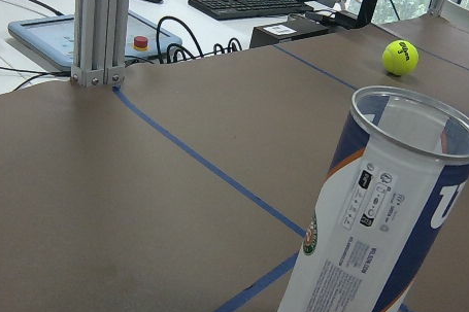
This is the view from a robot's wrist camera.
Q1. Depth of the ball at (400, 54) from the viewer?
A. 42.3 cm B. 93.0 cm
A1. B

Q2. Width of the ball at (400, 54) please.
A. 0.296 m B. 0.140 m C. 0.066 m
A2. C

